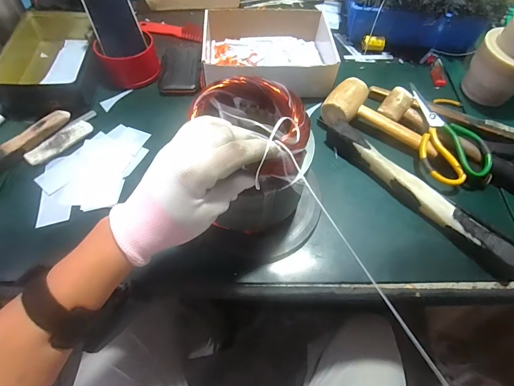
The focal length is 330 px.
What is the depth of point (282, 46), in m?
0.600
